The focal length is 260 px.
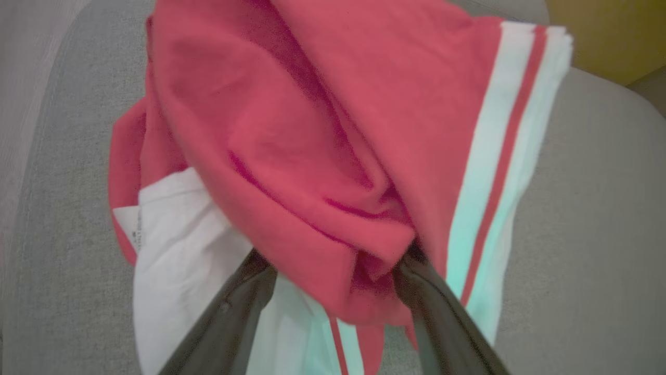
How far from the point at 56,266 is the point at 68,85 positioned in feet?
0.531

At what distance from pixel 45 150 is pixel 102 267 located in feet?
0.380

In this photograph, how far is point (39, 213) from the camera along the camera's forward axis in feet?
0.585

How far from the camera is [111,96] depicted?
0.717 ft

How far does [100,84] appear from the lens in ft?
0.730

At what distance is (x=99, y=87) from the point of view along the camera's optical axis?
8.71 inches

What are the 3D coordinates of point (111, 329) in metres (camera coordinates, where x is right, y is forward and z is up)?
(-0.140, 0.160, -0.089)

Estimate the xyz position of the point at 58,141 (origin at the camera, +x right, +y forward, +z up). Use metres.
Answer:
(-0.219, 0.200, 0.037)

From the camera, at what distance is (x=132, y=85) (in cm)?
22.6

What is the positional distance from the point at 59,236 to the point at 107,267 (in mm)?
43

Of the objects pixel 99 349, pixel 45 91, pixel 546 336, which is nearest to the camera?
pixel 99 349

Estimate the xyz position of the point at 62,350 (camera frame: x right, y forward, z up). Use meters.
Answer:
(-0.167, 0.152, -0.100)

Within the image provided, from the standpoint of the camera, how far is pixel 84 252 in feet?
0.562

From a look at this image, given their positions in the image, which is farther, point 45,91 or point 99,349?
point 45,91

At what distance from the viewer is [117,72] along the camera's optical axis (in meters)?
0.229

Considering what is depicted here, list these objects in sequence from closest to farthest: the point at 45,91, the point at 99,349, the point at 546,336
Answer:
the point at 99,349 → the point at 45,91 → the point at 546,336

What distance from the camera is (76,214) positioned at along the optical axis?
0.588 feet

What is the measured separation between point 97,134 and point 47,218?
2.79 inches

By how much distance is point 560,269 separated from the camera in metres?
0.300

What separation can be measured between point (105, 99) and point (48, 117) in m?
0.050

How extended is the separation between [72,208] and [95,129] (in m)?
0.066

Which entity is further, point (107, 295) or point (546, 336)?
point (546, 336)
